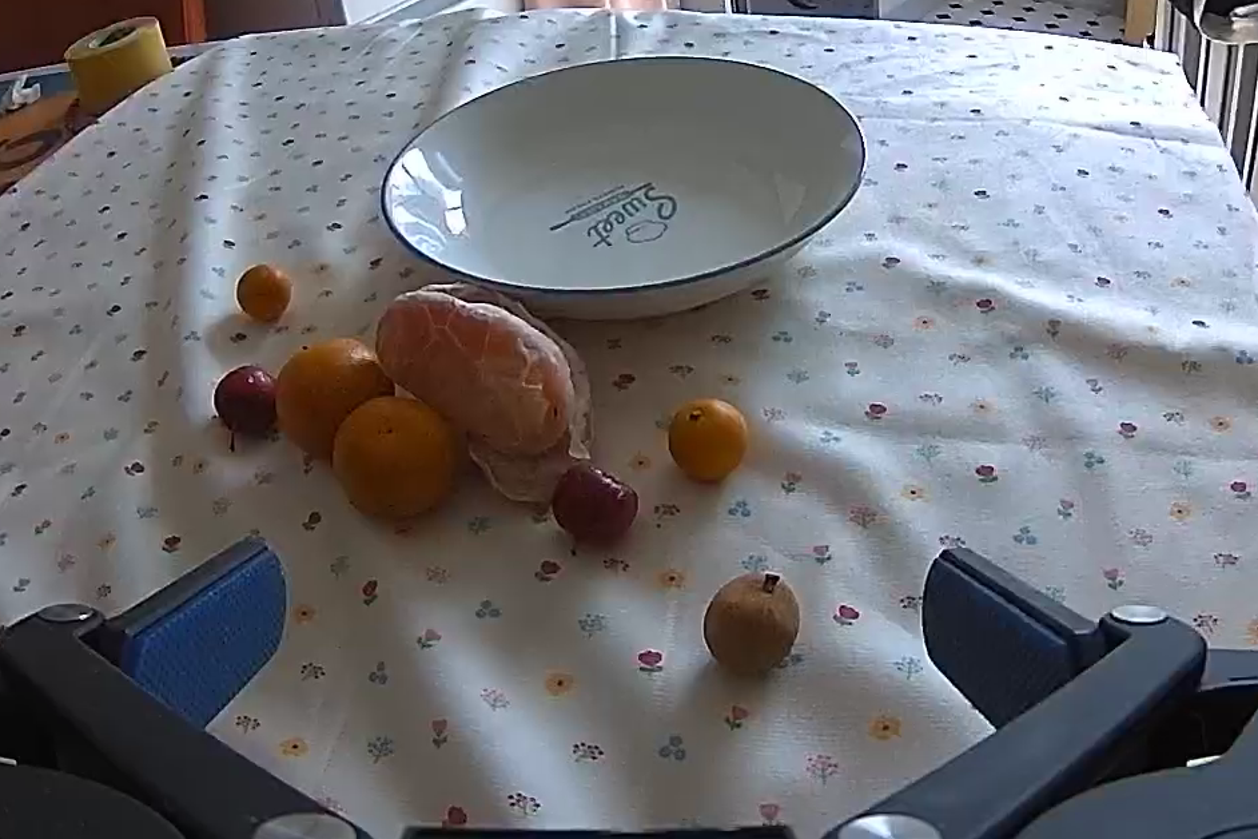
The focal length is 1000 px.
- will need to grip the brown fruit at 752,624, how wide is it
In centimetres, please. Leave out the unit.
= 2.5
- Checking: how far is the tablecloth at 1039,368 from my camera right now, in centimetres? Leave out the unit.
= 33.5
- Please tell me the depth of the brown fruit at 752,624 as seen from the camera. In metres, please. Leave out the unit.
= 0.247
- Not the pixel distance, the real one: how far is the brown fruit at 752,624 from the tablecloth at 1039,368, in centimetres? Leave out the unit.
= 16.1
